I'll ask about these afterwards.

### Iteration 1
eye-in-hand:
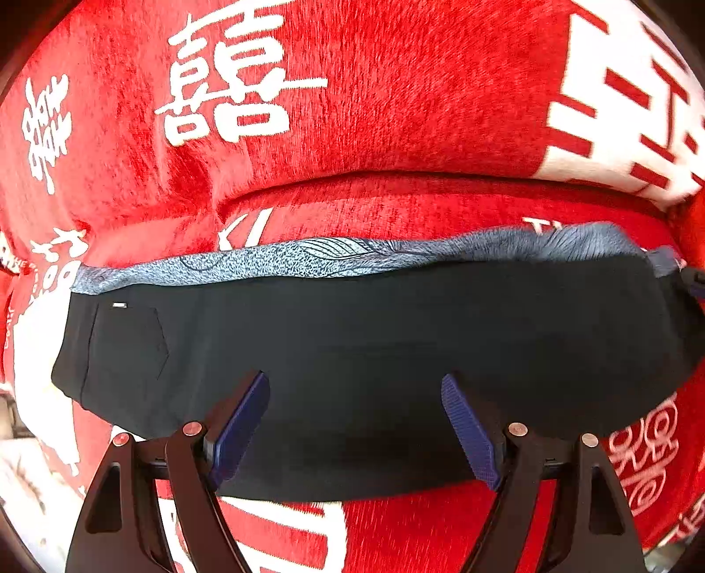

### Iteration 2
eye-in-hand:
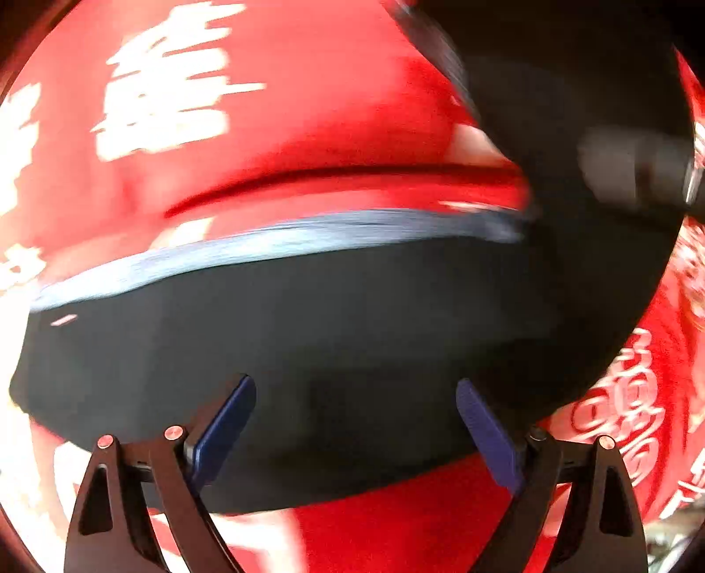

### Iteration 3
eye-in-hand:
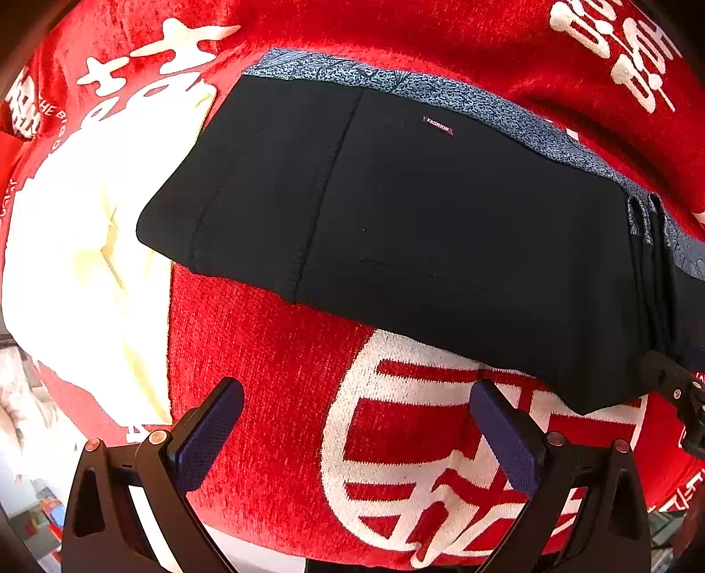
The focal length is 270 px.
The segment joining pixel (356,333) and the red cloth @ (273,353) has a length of 5.4 centimetres.
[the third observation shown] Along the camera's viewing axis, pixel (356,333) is 16.6 centimetres out.
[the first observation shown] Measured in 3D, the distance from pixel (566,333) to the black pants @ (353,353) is 15.7 centimetres.
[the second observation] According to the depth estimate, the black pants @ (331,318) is 18.0 centimetres from the camera.
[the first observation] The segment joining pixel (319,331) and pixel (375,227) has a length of 9.5 centimetres.
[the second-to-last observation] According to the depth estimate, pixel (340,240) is 19.7 centimetres from the camera.
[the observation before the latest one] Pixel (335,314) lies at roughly 18.1 centimetres from the camera.
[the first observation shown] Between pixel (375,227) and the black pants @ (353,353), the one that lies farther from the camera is pixel (375,227).
